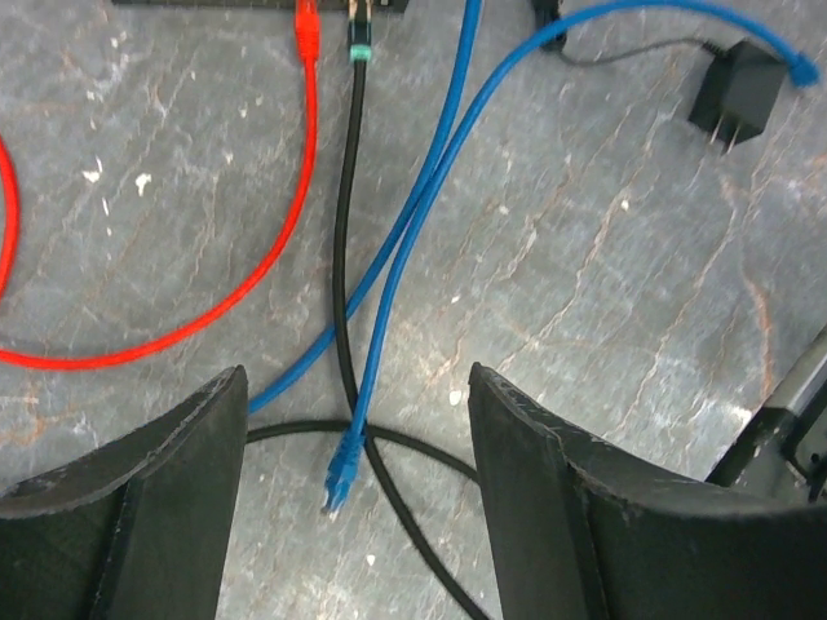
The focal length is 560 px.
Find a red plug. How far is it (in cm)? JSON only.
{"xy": [310, 38], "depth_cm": 29.6}
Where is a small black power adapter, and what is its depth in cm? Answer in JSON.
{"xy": [743, 78], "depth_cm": 32.9}
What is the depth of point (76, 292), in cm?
28.2
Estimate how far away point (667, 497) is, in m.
0.07
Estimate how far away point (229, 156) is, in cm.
29.9
